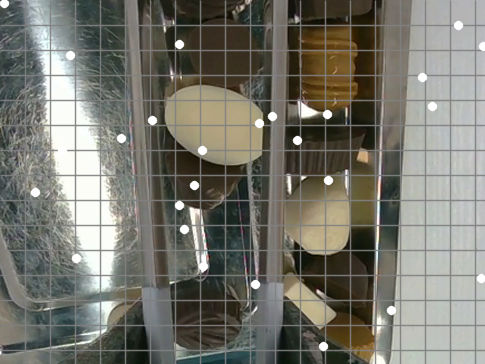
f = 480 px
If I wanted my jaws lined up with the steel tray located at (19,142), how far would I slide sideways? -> 7.7 cm to the left
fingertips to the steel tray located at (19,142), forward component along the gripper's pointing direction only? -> 7.1 cm
